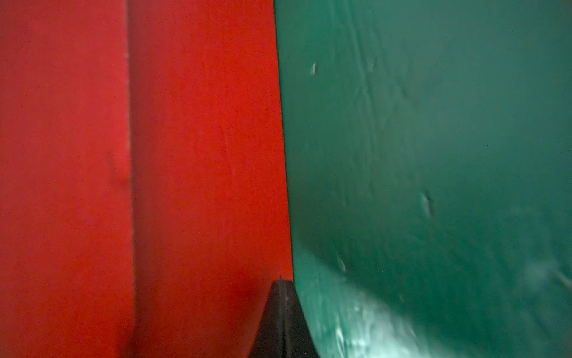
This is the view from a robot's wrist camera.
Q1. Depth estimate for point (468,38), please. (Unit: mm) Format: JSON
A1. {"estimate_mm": 70}

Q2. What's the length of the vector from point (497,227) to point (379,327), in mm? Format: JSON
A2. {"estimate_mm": 59}

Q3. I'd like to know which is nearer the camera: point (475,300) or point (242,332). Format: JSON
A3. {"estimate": "point (475,300)"}

